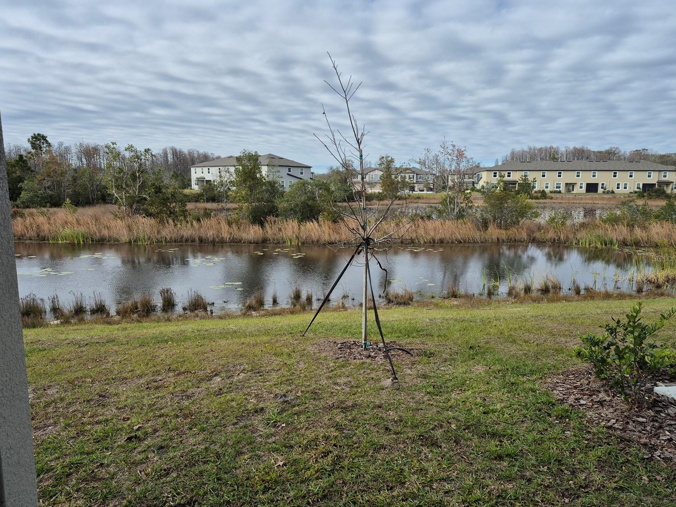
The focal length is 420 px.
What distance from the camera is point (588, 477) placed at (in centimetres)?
268

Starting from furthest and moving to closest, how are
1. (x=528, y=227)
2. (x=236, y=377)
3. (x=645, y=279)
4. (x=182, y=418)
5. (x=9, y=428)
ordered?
(x=528, y=227)
(x=645, y=279)
(x=236, y=377)
(x=182, y=418)
(x=9, y=428)

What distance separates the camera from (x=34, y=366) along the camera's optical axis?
478 cm

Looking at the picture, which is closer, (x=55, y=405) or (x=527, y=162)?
(x=55, y=405)

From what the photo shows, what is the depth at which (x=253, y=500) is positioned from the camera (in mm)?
2525

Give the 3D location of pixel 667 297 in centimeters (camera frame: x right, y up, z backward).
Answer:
(804, -108, -1030)

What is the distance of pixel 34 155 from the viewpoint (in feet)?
128

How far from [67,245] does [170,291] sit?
14.3 metres

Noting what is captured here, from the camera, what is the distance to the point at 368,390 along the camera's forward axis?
12.8 ft

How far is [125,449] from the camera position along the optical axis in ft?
9.83

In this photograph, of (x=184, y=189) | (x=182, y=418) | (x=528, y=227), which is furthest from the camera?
(x=184, y=189)

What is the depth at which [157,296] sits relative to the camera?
38.2 feet

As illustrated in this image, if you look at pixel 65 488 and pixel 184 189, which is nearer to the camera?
pixel 65 488

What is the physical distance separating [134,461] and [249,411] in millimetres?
925

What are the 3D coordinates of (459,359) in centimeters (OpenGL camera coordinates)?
(136, -119, -473)

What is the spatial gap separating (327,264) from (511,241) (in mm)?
11836

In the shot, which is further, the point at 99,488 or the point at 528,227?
the point at 528,227

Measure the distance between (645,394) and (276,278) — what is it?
1150 centimetres

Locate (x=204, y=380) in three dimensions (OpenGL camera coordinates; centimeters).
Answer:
(-134, -127, -424)

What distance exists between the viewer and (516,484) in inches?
103

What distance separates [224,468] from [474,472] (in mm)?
1635

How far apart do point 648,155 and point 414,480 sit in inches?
3744

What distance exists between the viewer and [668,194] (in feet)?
115
